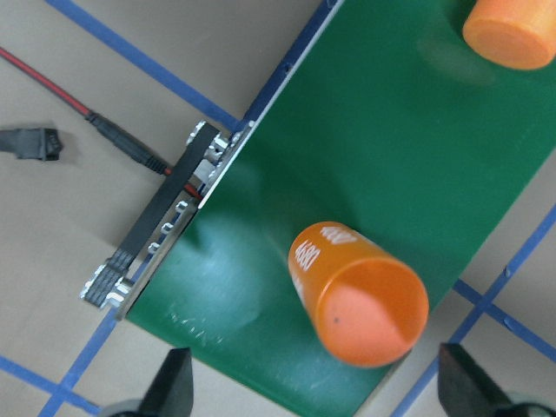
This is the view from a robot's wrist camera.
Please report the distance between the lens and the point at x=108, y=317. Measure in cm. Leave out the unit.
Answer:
30
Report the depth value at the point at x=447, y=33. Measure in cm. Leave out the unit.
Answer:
22
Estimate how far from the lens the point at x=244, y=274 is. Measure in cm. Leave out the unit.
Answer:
23
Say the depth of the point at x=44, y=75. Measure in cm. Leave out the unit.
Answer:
26
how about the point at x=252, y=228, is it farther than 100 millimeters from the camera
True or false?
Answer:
True.
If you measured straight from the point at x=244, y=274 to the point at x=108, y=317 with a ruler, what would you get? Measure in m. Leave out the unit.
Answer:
0.13
